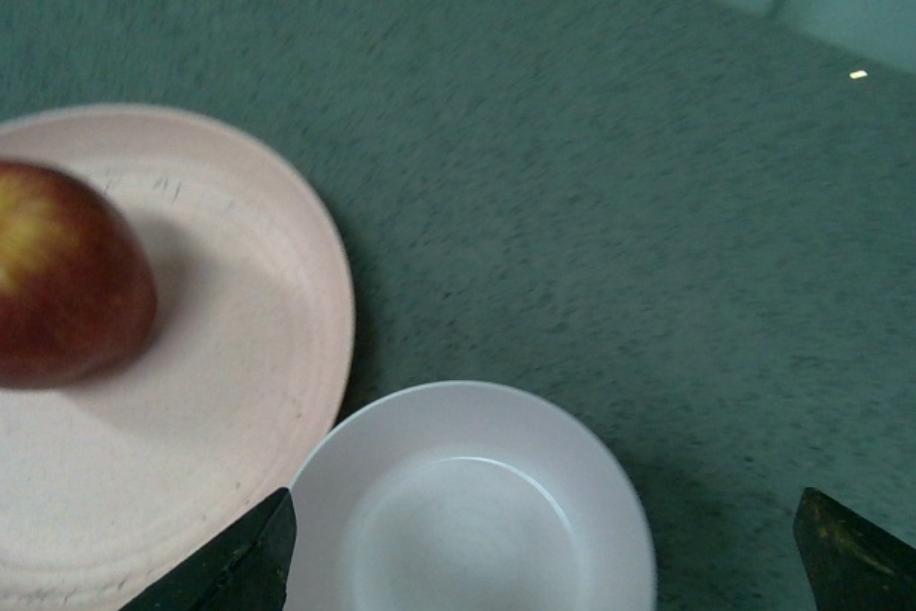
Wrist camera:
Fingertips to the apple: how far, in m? ~0.177 m
